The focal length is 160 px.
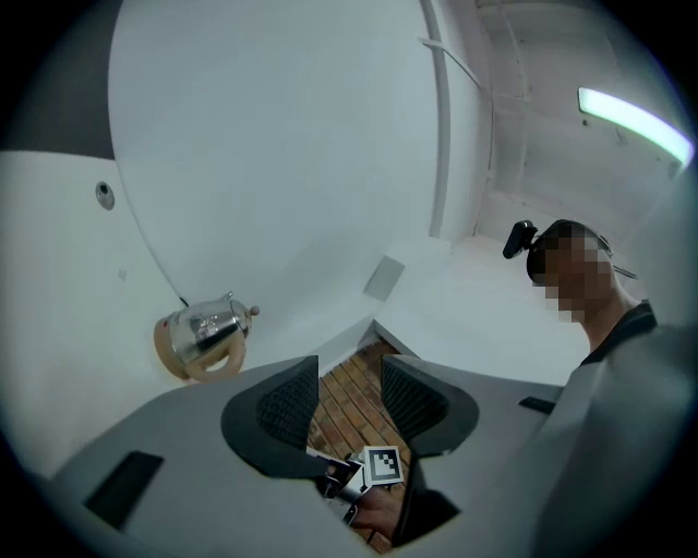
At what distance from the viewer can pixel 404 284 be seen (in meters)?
0.83

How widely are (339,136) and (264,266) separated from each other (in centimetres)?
51.5

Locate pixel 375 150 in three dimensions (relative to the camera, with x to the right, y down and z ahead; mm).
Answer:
(110, -507, 562)

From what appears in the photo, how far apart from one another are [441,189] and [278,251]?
1.01m

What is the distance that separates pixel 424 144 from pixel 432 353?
3.398 ft

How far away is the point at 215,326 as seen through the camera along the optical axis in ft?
0.91

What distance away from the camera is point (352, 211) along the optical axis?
63.7 cm

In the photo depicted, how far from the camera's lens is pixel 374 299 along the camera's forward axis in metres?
0.84

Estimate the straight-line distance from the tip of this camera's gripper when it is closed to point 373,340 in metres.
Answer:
0.81

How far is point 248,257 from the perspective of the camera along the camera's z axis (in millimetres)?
475

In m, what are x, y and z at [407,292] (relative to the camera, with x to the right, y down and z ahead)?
(0.330, 0.091, 0.884)

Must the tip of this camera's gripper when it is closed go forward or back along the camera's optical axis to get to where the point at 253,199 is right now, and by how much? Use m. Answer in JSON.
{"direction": "forward", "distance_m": 0.302}

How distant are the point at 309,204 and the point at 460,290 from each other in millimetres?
965

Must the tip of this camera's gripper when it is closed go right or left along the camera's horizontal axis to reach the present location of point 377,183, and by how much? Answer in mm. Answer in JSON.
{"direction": "right", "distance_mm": 119}

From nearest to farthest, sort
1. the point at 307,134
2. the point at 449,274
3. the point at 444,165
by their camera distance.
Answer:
1. the point at 307,134
2. the point at 444,165
3. the point at 449,274

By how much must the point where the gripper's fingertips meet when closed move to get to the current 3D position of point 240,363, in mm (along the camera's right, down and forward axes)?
(-220, 119, 157)

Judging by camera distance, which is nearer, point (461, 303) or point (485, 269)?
point (461, 303)

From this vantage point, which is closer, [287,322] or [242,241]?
[242,241]

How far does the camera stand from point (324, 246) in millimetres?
633

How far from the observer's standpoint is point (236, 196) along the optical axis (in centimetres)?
37.9

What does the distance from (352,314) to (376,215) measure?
18.83 inches

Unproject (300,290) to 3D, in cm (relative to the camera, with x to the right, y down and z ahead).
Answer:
(-19.5, 5.7, 65.1)

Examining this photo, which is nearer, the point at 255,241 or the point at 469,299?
the point at 255,241

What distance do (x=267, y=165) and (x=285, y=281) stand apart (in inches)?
15.60

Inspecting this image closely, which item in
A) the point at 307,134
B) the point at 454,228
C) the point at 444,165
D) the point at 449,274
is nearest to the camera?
the point at 307,134

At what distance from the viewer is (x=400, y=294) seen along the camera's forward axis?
2.791 ft

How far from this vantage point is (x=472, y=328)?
672mm
